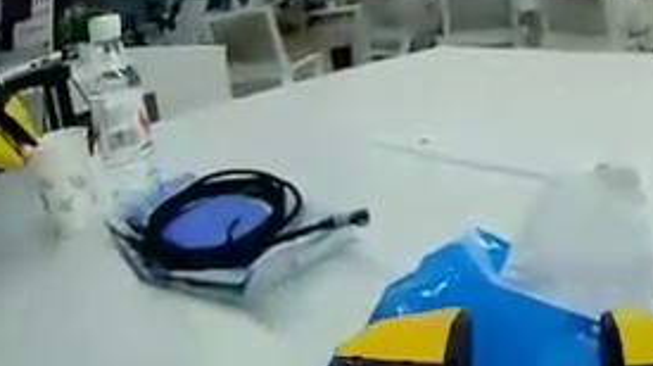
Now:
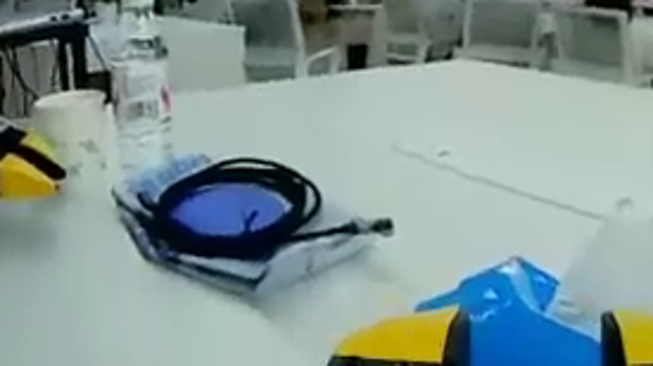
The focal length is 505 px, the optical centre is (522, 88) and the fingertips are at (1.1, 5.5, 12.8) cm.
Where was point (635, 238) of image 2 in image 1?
[580, 195]
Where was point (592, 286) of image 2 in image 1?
[543, 248]
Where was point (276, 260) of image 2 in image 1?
[259, 263]
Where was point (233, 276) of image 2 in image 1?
[222, 285]
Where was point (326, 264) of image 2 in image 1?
[310, 261]
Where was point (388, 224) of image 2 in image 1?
[364, 215]
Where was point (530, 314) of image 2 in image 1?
[488, 284]
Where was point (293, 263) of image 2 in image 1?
[276, 264]
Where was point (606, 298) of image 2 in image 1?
[559, 259]
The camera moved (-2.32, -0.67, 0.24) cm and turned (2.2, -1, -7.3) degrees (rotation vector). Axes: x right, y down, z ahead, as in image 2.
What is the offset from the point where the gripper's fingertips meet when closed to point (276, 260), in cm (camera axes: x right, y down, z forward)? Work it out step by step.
In image 1: (259, 263)
Lens distortion: too large to triangulate
Depth ≈ 26.1 cm
Right of the camera ≈ -14.6 cm
Down from the camera ≈ 10.1 cm
From the fingertips = (right, down, depth) − fingertips = (-14.6, 10.1, 26.1) − (1.1, 5.5, 12.8) = (-15.7, 4.6, 13.3) cm
Would closing now pinch that exact spot? no
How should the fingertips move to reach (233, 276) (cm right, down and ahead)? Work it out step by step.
In image 1: (222, 285)
Lens distortion: too large to triangulate
Depth ≈ 25.3 cm
Right of the camera ≈ -17.5 cm
Down from the camera ≈ 11.3 cm
From the fingertips = (right, down, depth) − fingertips = (-17.5, 11.3, 25.3) − (1.1, 5.5, 12.8) = (-18.6, 5.8, 12.5) cm
Would closing now pinch that exact spot? no
